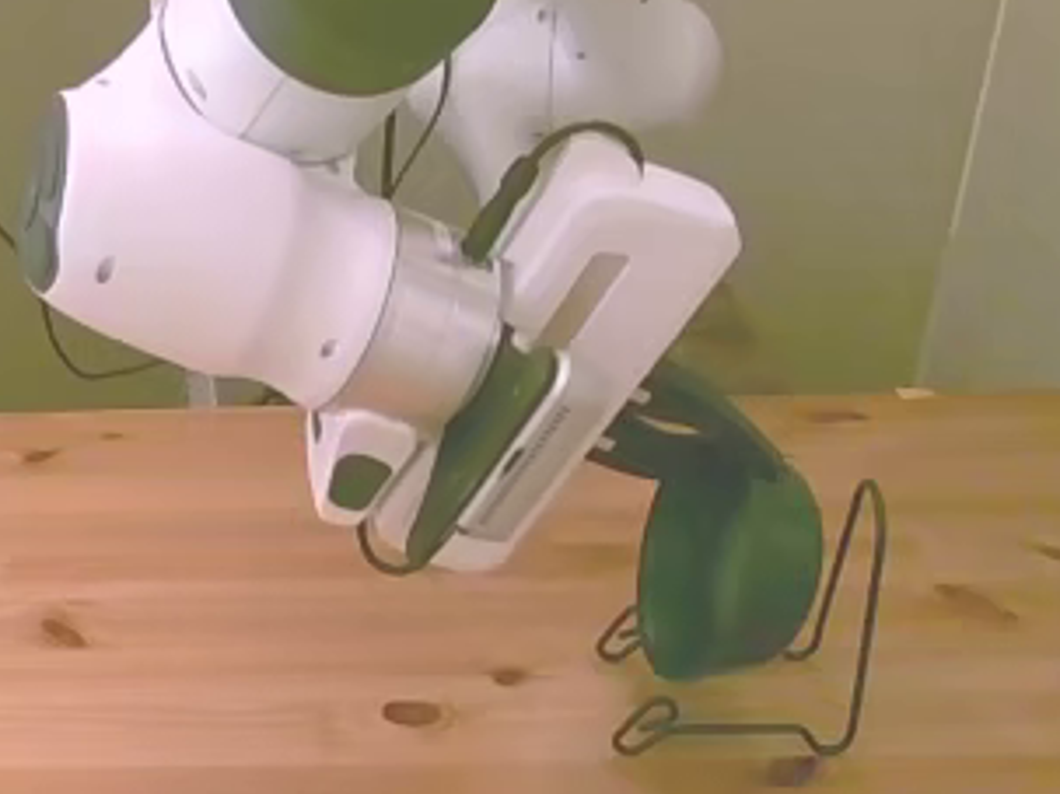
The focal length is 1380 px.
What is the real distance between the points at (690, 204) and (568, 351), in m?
0.07
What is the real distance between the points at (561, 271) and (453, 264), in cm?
4.1
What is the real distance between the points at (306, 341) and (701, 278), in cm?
15.6
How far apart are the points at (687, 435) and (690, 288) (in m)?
0.08
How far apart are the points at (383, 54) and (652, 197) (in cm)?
11.8
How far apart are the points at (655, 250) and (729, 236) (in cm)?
2.8
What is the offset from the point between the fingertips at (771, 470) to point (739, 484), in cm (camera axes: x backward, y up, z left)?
1.0, -0.7, 1.7
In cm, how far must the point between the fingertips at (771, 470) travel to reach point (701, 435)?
5.3
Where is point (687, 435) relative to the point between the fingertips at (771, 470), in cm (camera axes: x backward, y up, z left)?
3.3, 1.4, 4.6
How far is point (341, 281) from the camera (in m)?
0.50
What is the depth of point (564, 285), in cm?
52.9
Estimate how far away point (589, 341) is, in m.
0.55
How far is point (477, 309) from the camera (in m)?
0.52
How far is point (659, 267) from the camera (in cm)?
52.7
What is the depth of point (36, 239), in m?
0.49
